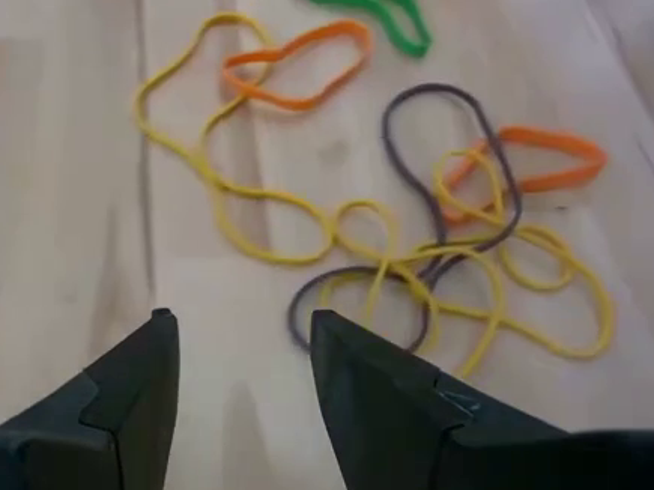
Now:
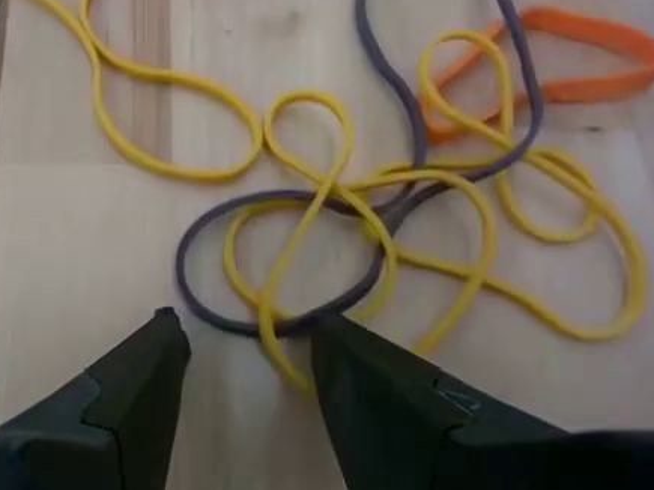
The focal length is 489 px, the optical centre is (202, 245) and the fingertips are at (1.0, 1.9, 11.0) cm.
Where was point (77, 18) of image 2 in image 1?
[197, 158]
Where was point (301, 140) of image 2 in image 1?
[359, 232]
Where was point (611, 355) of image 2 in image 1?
[595, 368]
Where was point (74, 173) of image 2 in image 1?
[210, 265]
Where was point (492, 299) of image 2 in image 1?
[507, 333]
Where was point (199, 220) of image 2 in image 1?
[300, 290]
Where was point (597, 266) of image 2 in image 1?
[577, 305]
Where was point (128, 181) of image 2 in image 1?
[246, 268]
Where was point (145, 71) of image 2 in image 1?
[246, 191]
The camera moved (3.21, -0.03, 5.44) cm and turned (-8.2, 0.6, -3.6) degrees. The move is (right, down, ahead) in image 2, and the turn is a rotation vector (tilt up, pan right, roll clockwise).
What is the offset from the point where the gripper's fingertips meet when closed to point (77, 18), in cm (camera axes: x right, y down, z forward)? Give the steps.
Same point in image 1: (197, 158)
Lens distortion: small
Without the rotation = (197, 158) rotated by (8.2, -0.6, 3.6) degrees = (200, 83)
Parallax in x = 200 - 77 = 123 px
Pixels from centre = 200 - 202 = -2 px
Depth = (focal length × move right - pixels from centre × move ahead) / parallax = (489 × 3.21 - (-2) × 5.44) / 123 = (1569.69 - (-10.88)) / 123 = 1580.57 / 123 = 12.9 cm
Right of the camera = (x - centre x) × depth / focal length = (77 - 202) × 12.9 / 489 = -3.3 cm
Down from the camera = (y - centre y) × depth / focal length = (18 - 245) × 12.9 / 489 = -6.0 cm
From the fingertips = (right, down, depth) - fingertips = (-3.3, -6.0, 12.9) - (1.0, 1.9, 11.0) = (-4.3, -7.9, 1.9) cm
Is that point where the fingertips would close? no
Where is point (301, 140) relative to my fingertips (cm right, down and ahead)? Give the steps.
Same point in image 1: (359, 232)
Lens distortion: small
Without the rotation = (359, 232) rotated by (8.2, -0.6, 3.6) degrees = (358, 171)
Parallax in x = 358 - 301 = 57 px
Pixels from centre = 358 - 202 = 156 px
Depth = (focal length × move right - pixels from centre × move ahead) / parallax = (489 × 3.21 - 156 × 5.44) / 57 = (1569.69 - 848.64) / 57 = 721.05 / 57 = 12.6 cm
Right of the camera = (x - centre x) × depth / focal length = (301 - 202) × 12.6 / 489 = 2.6 cm
Down from the camera = (y - centre y) × depth / focal length = (140 - 245) × 12.6 / 489 = -2.7 cm
From the fingertips = (right, down, depth) - fingertips = (2.6, -2.7, 12.6) - (1.0, 1.9, 11.0) = (1.6, -4.6, 1.6) cm
Is that point where the fingertips would close? no
